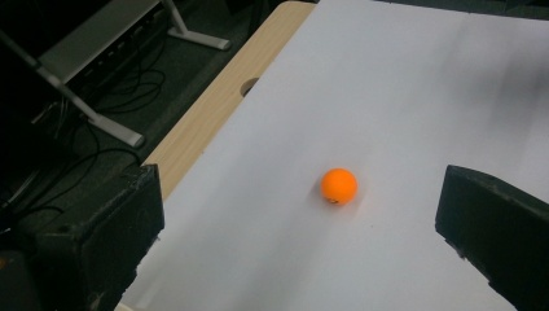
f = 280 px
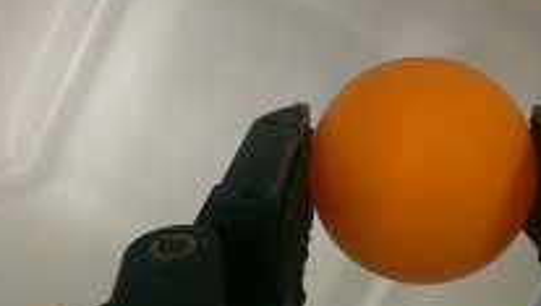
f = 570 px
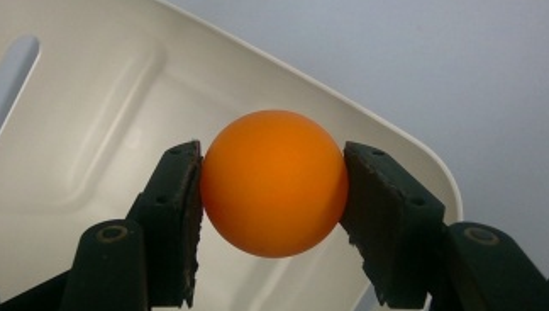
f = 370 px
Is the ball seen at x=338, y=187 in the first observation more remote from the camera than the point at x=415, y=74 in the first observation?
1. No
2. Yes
1.
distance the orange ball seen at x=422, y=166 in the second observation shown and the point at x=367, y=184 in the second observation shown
8 mm.
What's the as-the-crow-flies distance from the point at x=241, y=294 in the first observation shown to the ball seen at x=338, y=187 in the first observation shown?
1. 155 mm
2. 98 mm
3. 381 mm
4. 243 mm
1.
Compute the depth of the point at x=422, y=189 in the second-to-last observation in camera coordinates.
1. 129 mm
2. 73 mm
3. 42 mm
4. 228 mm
2.
